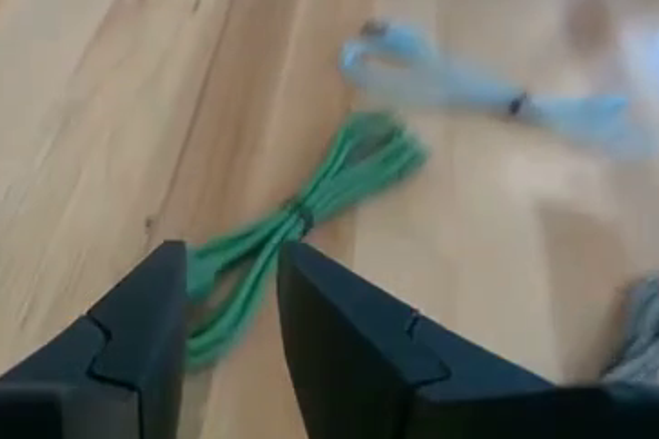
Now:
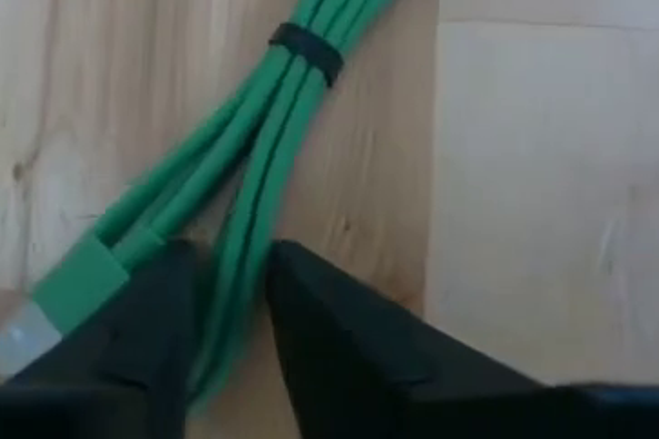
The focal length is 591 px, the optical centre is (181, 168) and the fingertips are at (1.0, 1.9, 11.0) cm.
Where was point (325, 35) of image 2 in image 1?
[311, 207]
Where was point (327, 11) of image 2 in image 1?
[313, 197]
